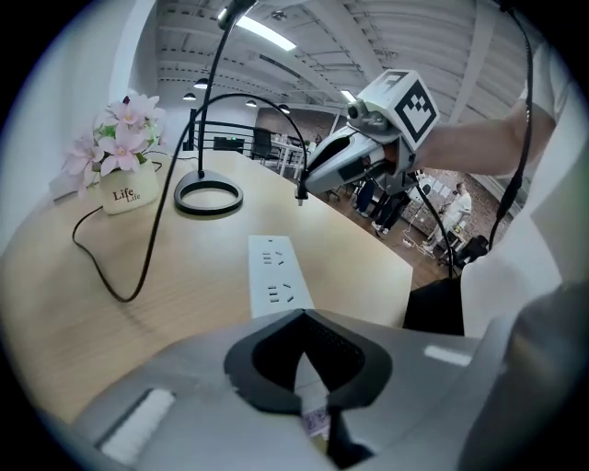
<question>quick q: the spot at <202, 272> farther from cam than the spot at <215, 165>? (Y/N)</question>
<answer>N</answer>
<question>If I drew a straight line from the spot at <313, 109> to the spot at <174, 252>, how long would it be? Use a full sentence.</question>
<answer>The actual distance between the spot at <313, 109> and the spot at <174, 252> is close to 534.9 cm.</answer>
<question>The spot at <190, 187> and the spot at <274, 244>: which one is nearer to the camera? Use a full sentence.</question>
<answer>Between the spot at <190, 187> and the spot at <274, 244>, the one that comes first in depth is the spot at <274, 244>.</answer>
